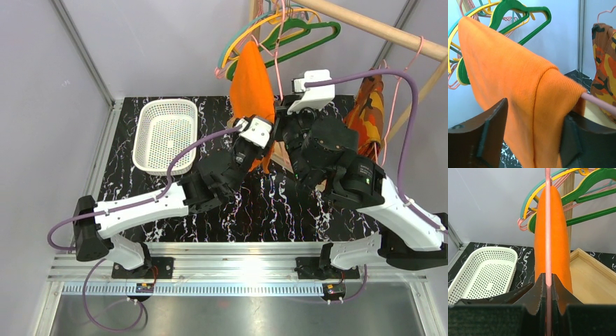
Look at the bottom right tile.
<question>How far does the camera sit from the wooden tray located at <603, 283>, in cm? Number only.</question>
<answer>70</answer>
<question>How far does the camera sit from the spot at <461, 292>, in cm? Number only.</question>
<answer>75</answer>
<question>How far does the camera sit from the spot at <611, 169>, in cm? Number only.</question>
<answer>37</answer>
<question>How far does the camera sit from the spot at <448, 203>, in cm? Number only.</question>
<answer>85</answer>
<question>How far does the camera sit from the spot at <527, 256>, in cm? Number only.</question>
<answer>88</answer>
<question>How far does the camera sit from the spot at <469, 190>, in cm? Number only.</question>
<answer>76</answer>
